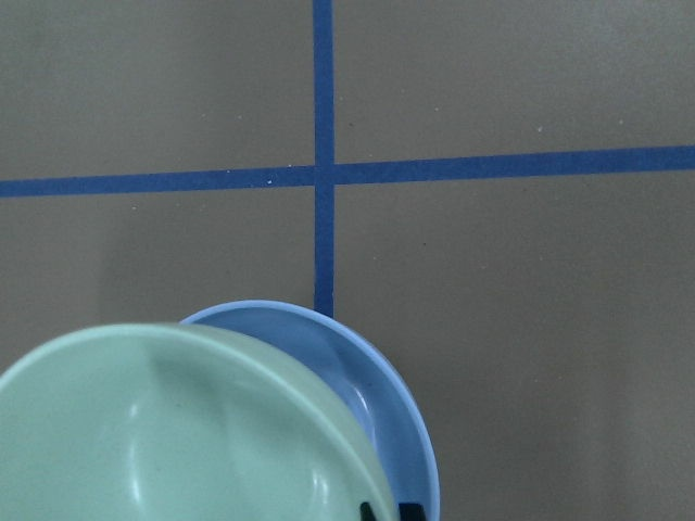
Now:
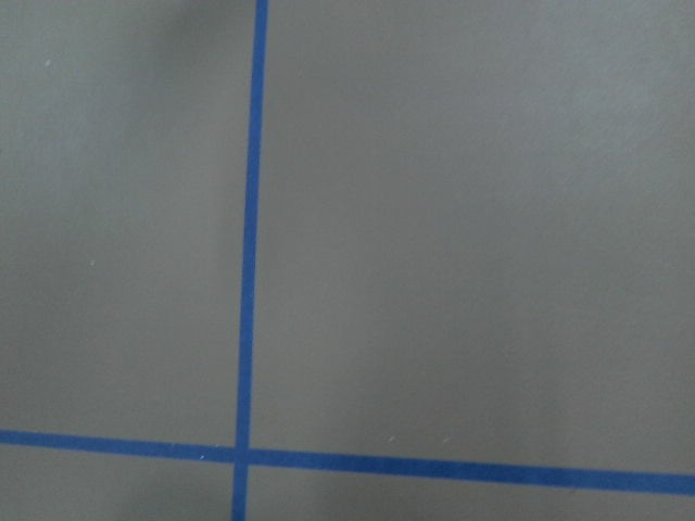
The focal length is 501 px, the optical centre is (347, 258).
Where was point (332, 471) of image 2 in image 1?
[448, 187]
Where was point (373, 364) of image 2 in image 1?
[506, 40]
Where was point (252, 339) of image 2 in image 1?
[330, 28]
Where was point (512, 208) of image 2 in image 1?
out of view
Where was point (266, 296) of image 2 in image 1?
out of view
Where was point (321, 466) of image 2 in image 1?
[433, 182]
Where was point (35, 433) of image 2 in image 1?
[41, 183]
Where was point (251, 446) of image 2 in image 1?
[335, 163]
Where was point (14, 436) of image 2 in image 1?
[15, 190]
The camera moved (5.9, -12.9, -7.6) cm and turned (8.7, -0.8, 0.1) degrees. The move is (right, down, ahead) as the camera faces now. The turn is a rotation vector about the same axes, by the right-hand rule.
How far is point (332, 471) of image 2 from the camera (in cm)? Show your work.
In image 1: (448, 187)
Lens distortion: small
With the camera's turn undone = (448, 187) rotated by (-8.7, 0.8, -0.1) degrees = (454, 263)
Disparity in y = 263 − 471 = -208 px
Pixels from centre = 263 − 258 = 5 px
Depth = (focal length × move down − pixels from centre × move ahead) ÷ disparity = (501 × (-12.9) − 5 × (-7.6)) ÷ (-208) = (-6462.9 − (-38)) ÷ (-208) = -6424.9 ÷ (-208) = 30.9 cm
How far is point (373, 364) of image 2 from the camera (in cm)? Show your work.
In image 1: (506, 40)
Lens distortion: small
With the camera's turn undone = (506, 40) rotated by (-8.7, 0.8, -0.1) degrees = (505, 124)
Disparity in y = 124 − 364 = -240 px
Pixels from centre = 124 − 258 = -134 px
Depth = (focal length × move down − pixels from centre × move ahead) ÷ disparity = (501 × (-12.9) − (-134) × (-7.6)) ÷ (-240) = (-6462.9 − 1018.4) ÷ (-240) = -7481.3 ÷ (-240) = 31.2 cm
